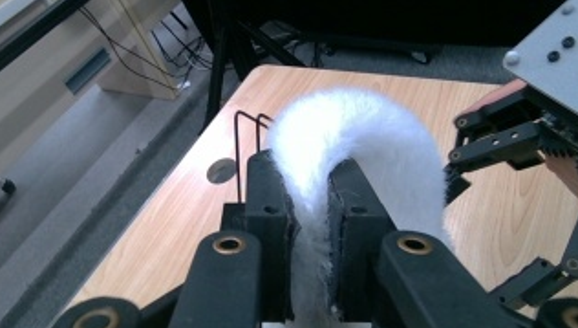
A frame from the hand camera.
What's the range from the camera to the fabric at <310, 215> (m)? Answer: I'd estimate 0.093 m.
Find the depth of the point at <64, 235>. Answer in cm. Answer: About 142.1 cm.
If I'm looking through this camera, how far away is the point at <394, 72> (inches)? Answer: It's 61.8 in away.
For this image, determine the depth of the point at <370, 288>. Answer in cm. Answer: 8.1 cm.
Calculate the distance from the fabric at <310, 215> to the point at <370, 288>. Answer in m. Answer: About 0.021 m, straight-line.
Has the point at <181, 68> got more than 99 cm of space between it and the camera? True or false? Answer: true
